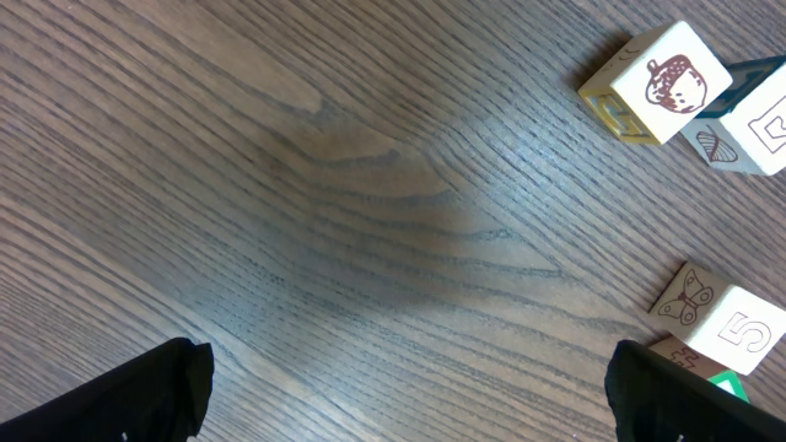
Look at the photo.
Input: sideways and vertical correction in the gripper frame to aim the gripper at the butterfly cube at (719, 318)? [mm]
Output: right: 131 millimetres, down: 32 millimetres
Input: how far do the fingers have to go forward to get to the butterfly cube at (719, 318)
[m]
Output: approx. 0.055 metres
